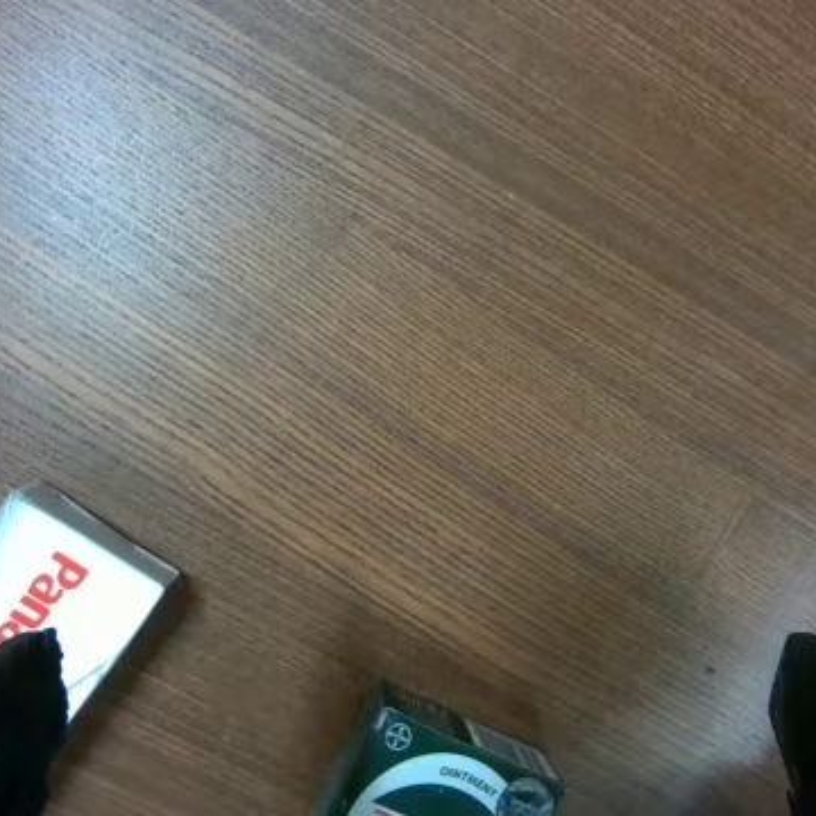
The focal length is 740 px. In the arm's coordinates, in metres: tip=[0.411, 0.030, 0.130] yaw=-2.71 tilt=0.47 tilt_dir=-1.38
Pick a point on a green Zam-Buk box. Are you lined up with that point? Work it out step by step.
Green Zam-Buk box: at (429, 762)
Where the gripper would land: (365, 514)
Offset right in the image ≈ 0.018 m
Offset up in the image ≈ -0.068 m
Image right, in the arm's axes = (cos(yaw), sin(yaw)) = (cos(-2.71), sin(-2.71)) = (-0.908, -0.418)
Image up, in the arm's axes = (-sin(yaw), cos(yaw)) = (0.418, -0.908)
Move = offset right × image right + offset up × image up = 0.018 × (-0.908, -0.418) + (-0.068) × (0.418, -0.908) = (-0.045, 0.054) m
Target = tip + move = (0.411, 0.030) + (-0.045, 0.054) = (0.366, 0.084) m
Distance to move = √((-0.045)² + 0.054²) = 0.070 m
Lined up (within 0.02 m)? 0.070 ≥ 0.02, so no
